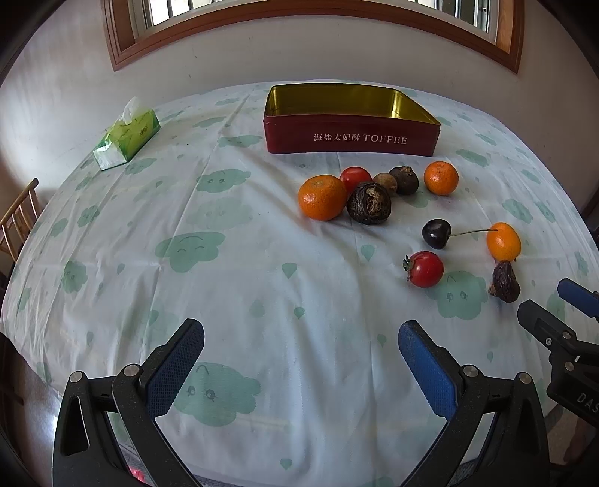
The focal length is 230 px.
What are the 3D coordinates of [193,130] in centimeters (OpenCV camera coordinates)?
(-19.7, -22.6, 34.6)

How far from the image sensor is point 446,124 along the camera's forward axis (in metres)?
0.35

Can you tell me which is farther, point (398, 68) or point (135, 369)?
point (398, 68)

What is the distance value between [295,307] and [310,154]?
0.632 feet

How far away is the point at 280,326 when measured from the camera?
5.87 inches

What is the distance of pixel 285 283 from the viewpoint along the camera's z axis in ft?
0.55

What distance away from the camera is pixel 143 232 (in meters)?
0.20

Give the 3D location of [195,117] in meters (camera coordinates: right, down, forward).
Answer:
(-0.225, -0.291, 0.392)

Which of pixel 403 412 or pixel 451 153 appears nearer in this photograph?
pixel 403 412

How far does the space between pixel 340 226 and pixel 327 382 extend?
12.5 cm

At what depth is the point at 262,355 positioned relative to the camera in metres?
0.14

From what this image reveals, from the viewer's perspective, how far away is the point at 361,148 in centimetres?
26.4

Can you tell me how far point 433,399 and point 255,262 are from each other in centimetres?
15.2

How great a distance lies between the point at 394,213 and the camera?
0.20m

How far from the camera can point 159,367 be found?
6.4cm

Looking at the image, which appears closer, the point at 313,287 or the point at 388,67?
the point at 313,287

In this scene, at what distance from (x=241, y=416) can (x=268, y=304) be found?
0.08 meters
